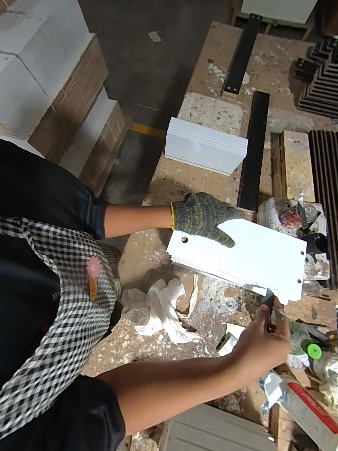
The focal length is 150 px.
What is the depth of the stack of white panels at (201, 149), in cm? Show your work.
Endpoints: (166, 133), (245, 156)
Physical span ~ 31.2 cm
Apparent span = sqrt((245 - 166)**2 + (156 - 133)**2) = 82 px
Depth = focal length * physical span / apparent span = 150 * 31.2 / 82 = 57.1 cm
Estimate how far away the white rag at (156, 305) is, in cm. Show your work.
Endpoints: (122, 301), (196, 301)
Physical span ~ 23.4 cm
Apparent span = 196 - 122 = 74 px
Depth = focal length * physical span / apparent span = 150 * 23.4 / 74 = 47.4 cm
